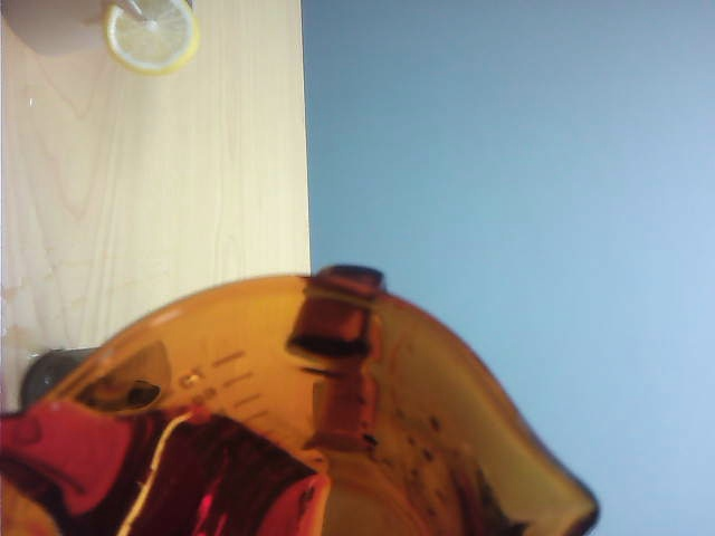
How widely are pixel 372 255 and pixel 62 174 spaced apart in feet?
1.299

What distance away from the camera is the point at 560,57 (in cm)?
62.2

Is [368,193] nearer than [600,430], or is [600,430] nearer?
[600,430]

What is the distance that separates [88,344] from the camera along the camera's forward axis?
33.9 centimetres

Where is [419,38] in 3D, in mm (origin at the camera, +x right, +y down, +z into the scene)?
(76, -310, 694)

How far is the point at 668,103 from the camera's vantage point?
57.0 cm

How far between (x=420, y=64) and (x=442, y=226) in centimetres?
22.8

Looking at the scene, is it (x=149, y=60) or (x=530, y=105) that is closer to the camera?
(x=149, y=60)

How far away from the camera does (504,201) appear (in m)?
0.618

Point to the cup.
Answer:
(335, 424)

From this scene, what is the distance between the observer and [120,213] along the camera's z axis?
37.8 cm

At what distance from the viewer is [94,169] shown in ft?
1.179

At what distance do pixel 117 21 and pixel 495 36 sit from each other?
0.509m

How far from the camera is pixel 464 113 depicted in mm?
654

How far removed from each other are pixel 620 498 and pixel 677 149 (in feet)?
1.245

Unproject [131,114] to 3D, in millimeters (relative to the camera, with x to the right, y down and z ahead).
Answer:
(-183, -119, 401)

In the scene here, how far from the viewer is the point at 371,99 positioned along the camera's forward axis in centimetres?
70.3

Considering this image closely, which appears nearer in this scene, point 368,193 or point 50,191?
point 50,191
